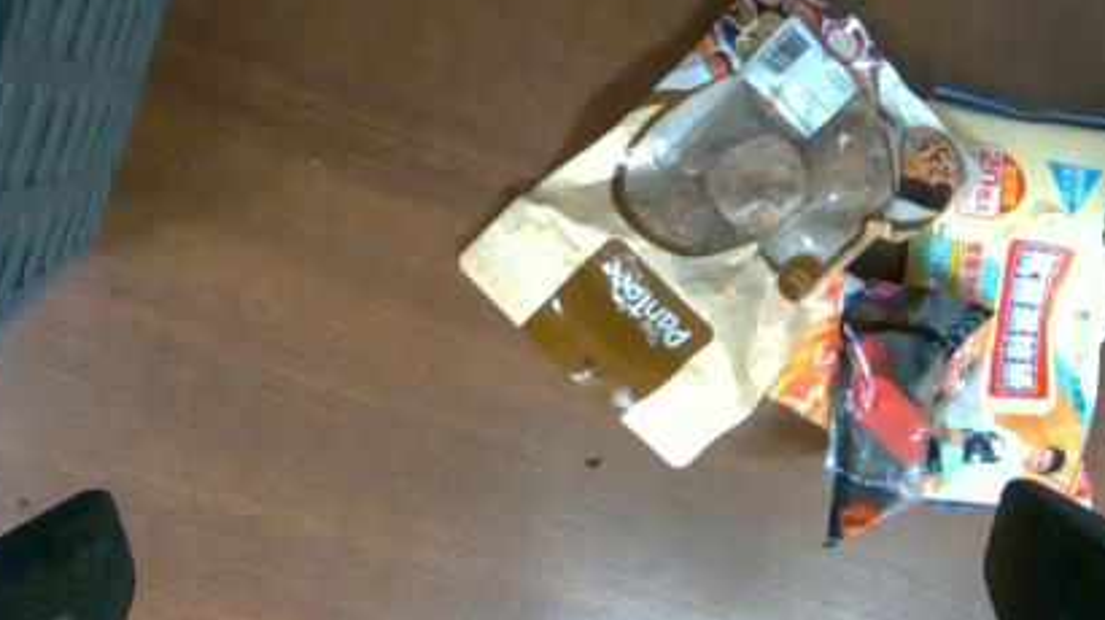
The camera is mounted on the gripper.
Looking at the picture, what's the actual width of the packet near (x=656, y=260), in cm?
13.6

how long is the packet near (x=656, y=260)
[cm]
22.2

So how far away from us is the packet near (x=656, y=260) in this picture, in cm?
41.8

